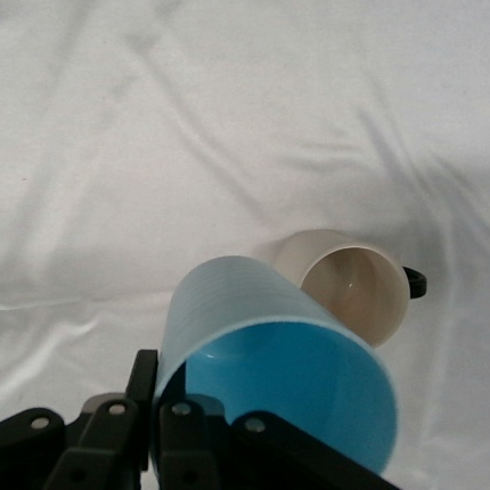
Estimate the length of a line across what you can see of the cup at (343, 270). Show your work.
Physical size ≈ 11.2 cm
Edges: (297, 233), (401, 318)
Apparent size = √((401 - 297)² + (318 - 233)²) = 134 px
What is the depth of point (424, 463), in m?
0.469
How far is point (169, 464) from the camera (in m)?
0.089
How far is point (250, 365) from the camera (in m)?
0.207
